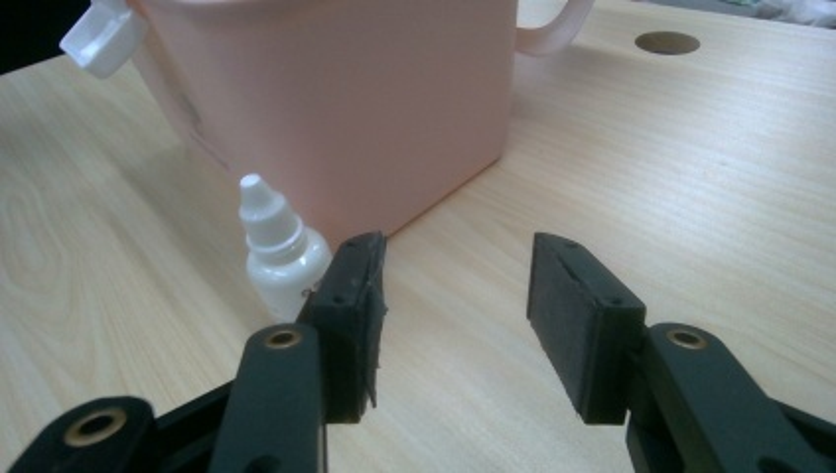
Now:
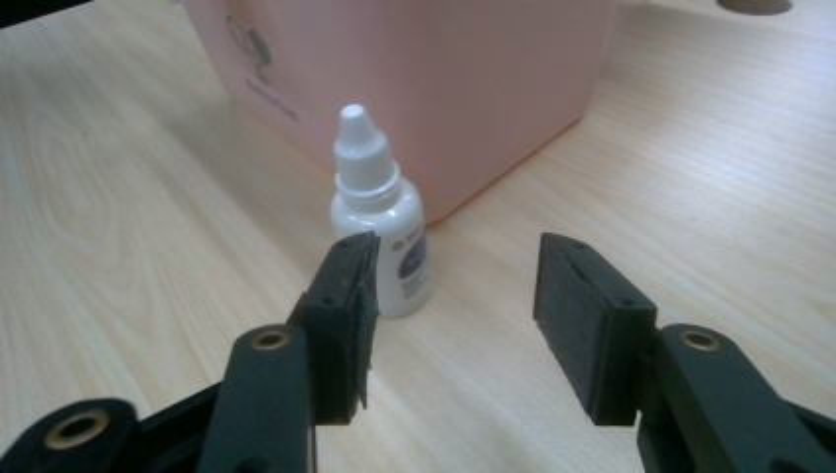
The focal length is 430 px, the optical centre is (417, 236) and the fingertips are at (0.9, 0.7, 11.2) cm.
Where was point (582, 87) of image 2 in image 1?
[495, 132]
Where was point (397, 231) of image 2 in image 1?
[305, 279]
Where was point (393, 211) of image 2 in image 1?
[303, 260]
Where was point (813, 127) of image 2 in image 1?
[730, 166]
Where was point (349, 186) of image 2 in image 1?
[258, 244]
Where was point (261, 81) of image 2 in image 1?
[199, 135]
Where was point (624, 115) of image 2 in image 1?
[544, 153]
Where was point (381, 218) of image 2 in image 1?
[292, 268]
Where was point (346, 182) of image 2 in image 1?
[254, 241]
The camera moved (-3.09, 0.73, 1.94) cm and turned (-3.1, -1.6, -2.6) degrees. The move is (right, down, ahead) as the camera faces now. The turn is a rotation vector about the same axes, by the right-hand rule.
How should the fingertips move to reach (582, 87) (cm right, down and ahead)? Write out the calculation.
Same point in image 1: (495, 132)
Lens distortion: small
Corrected for the turn = (495, 132) rotated by (3.1, 1.6, 2.6) degrees = (514, 110)
Disparity in x = 514 - 582 = -68 px
Pixels from centre = 514 - 417 = 97 px
Depth = (focal length * move right - pixels from centre * move ahead) / disparity = (430 * (-3.09) - 97 * 1.94) / (-68) = (-1328.7 - 188.18) / (-68) = -1516.88 / (-68) = 22.3 cm
Right of the camera = (x - centre x) * depth / focal length = (582 - 417) * 22.3 / 430 = 8.6 cm
Down from the camera = (y - centre y) * depth / focal length = (87 - 236) * 22.3 / 430 = -7.7 cm
From the fingertips = (right, down, depth) - fingertips = (8.6, -7.7, 22.3) - (0.9, 0.7, 11.2) = (7.7, -8.4, 11.1) cm
Between the fingers? no
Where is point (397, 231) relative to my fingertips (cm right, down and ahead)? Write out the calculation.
Same point in image 1: (305, 279)
Lens distortion: small
Corrected for the turn = (305, 279) rotated by (3.1, 1.6, 2.6) degrees = (317, 251)
Disparity in x = 317 - 397 = -80 px
Pixels from centre = 317 - 417 = -100 px
Depth = (focal length * move right - pixels from centre * move ahead) / disparity = (430 * (-3.09) - (-100) * 1.94) / (-80) = (-1328.7 - (-194)) / (-80) = -1134.7 / (-80) = 14.2 cm
Right of the camera = (x - centre x) * depth / focal length = (397 - 417) * 14.2 / 430 = -0.7 cm
Down from the camera = (y - centre y) * depth / focal length = (231 - 236) * 14.2 / 430 = -0.2 cm
From the fingertips = (right, down, depth) - fingertips = (-0.7, -0.2, 14.2) - (0.9, 0.7, 11.2) = (-1.6, -0.9, 3.0) cm
Between the fingers? no
